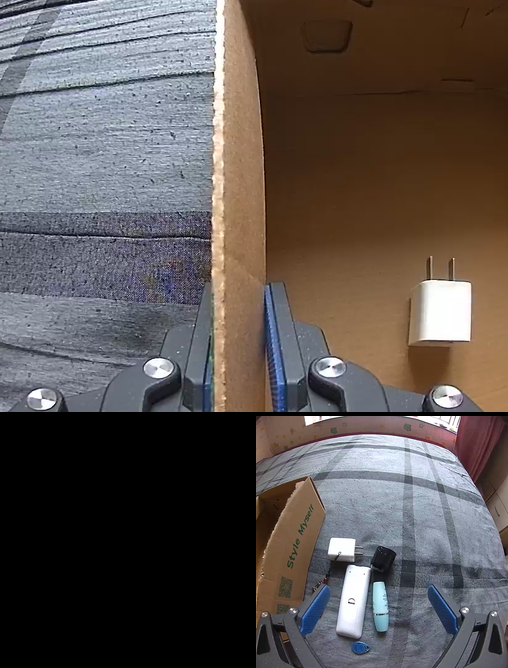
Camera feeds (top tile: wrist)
How far off is pixel (337, 226) from whoever took this picture? Report lengths in mm. Return JSON. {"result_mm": 204}
Which one is more in the foreground, the box @ (237, 203) or pixel (138, 156)? Return JSON. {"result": "box @ (237, 203)"}
Roughly how far is pixel (77, 384) from the box @ (237, 203) in the actual scene? Report lengths in mm. Return JSON. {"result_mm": 141}
From the camera, how far is pixel (74, 217)? Report lengths in mm. Return JSON. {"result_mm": 210}
Estimate the camera's range to pixel (77, 384). Report lengths in mm. Return JSON. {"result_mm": 167}
What is the distance between the camera and pixel (10, 207)? Report lengths in mm. Return JSON. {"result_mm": 214}
Pixel (231, 250) vs pixel (336, 204): is the first one farther from the camera? Return JSON. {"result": false}
